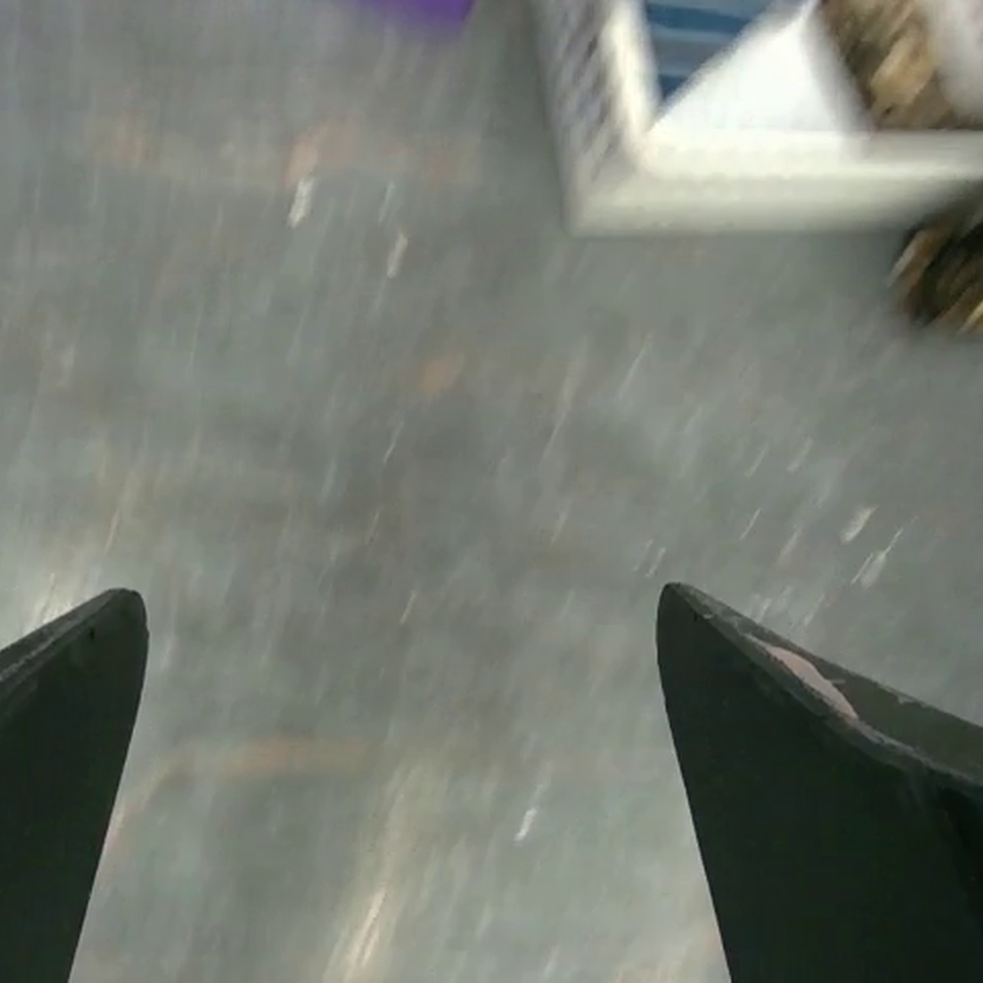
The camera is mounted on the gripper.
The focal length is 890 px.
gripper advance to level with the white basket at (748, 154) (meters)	0.261
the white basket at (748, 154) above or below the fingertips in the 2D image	above
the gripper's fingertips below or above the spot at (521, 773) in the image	above
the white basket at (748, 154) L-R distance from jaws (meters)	right: 0.145
